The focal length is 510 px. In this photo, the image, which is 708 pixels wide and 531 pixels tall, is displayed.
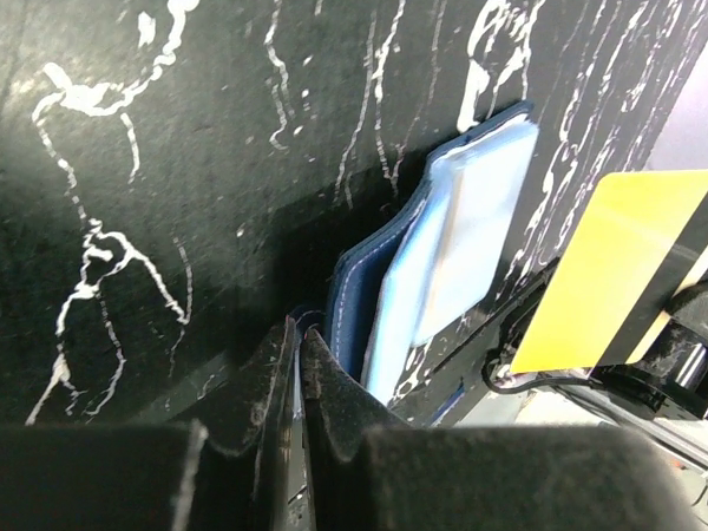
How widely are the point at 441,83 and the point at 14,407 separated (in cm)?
15.4

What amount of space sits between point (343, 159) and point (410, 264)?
0.146 ft

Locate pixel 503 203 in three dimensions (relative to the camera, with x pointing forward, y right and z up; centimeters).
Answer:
(24.3, 6.8, 2.8)

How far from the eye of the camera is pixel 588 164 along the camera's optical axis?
0.409 metres

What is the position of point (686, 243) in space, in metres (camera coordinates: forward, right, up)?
(0.166, 0.101, 0.007)

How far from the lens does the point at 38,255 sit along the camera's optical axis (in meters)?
0.087

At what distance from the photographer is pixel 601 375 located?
0.475m

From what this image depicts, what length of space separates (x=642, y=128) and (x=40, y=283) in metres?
0.564

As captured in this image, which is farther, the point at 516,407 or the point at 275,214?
the point at 516,407

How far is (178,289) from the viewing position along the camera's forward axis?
0.119 metres

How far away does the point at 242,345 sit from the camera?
0.152 meters

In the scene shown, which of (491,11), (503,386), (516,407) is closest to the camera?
(491,11)

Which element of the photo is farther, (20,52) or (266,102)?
(266,102)

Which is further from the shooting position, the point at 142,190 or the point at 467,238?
the point at 467,238

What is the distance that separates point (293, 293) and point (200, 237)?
4.9 cm

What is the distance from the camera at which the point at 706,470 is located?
2.481 ft

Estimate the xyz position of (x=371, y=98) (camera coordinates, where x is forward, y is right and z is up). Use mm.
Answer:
(147, 5, 47)

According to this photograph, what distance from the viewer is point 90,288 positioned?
0.099 metres

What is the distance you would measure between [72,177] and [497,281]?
0.311m

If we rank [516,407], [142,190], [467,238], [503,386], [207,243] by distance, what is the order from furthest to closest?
[516,407]
[503,386]
[467,238]
[207,243]
[142,190]

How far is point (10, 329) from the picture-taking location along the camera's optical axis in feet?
0.291

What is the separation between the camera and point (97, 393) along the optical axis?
4.45 inches

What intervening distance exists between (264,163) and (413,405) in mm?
255
